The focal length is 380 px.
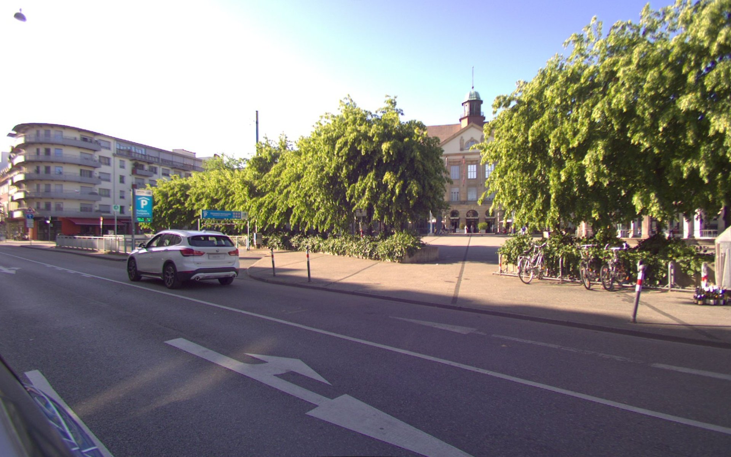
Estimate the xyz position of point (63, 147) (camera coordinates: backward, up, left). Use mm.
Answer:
(-60773, 12366, 47367)

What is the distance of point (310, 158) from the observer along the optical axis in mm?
22838

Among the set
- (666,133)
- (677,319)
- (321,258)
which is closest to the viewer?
(677,319)

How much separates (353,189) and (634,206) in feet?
39.9

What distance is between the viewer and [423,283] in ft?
39.8

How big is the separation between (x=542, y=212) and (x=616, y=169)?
210 cm

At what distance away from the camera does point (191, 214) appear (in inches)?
1801

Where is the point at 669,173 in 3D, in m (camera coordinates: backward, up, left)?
(-10.25, 1.42, -8.35)

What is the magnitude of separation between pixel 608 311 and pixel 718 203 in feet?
13.2

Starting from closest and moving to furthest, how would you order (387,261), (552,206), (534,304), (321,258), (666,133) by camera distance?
(534,304), (666,133), (552,206), (387,261), (321,258)

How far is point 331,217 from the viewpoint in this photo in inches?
801

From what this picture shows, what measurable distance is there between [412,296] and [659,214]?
5960 millimetres

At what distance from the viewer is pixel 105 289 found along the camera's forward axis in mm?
11249

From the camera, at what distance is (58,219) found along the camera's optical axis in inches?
2370

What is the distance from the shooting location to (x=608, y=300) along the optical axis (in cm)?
866

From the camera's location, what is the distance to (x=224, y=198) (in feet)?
119

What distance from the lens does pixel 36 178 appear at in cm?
5931

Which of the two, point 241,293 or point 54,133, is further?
point 54,133

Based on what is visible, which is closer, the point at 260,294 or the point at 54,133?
the point at 260,294

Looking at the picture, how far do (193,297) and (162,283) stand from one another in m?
1.30

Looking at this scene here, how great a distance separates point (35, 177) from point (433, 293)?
2932 inches

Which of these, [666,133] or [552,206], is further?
[552,206]

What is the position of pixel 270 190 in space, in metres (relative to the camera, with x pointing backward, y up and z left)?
(-26.25, 2.44, 6.21)
